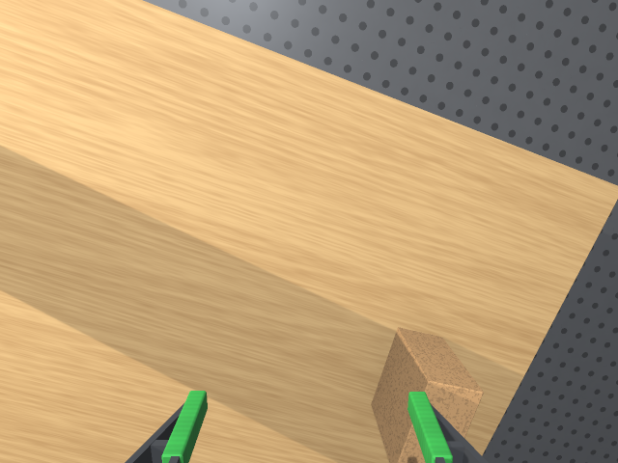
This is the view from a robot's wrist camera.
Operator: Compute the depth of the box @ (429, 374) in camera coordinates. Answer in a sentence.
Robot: The box @ (429, 374) sits about 29.3 centimetres away.
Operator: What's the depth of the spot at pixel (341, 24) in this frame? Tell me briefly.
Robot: Maybe 100.9 centimetres.
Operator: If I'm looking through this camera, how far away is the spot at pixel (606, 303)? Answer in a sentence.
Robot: The depth is 124.6 centimetres.
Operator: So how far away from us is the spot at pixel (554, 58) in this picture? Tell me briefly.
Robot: Around 106.1 centimetres.
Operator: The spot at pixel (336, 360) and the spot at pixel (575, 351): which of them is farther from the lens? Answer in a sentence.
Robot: It's the spot at pixel (575, 351).
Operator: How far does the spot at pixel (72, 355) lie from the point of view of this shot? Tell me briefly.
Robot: About 34.8 centimetres.
